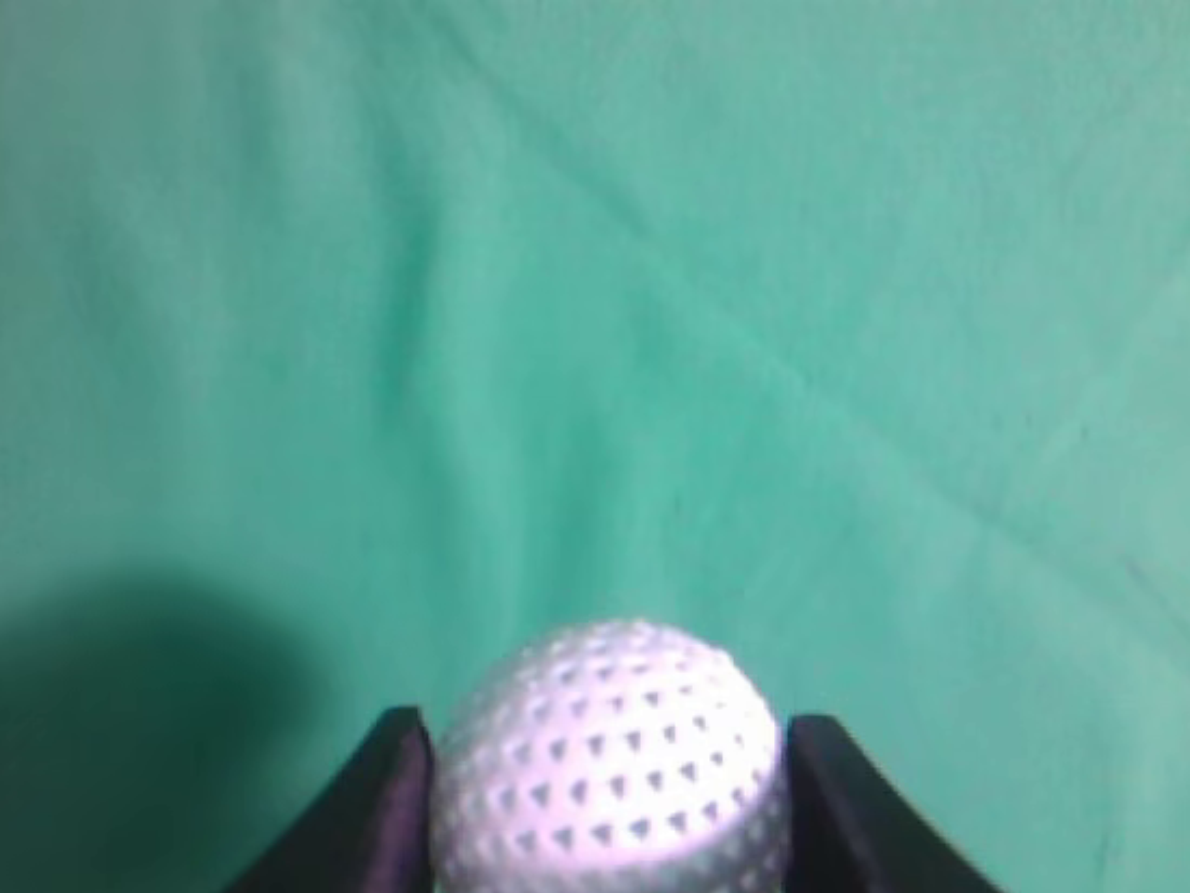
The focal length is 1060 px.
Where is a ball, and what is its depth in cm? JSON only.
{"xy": [613, 790], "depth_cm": 9.9}
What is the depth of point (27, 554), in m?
0.271
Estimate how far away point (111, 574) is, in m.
0.268
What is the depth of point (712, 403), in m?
0.251
